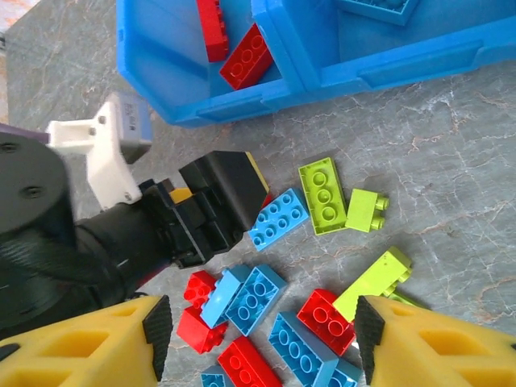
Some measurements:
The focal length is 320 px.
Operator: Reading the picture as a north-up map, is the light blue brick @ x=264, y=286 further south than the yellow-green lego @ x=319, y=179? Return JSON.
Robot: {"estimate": "yes"}
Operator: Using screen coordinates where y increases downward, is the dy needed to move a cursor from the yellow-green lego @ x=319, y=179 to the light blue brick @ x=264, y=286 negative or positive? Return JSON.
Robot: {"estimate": "positive"}
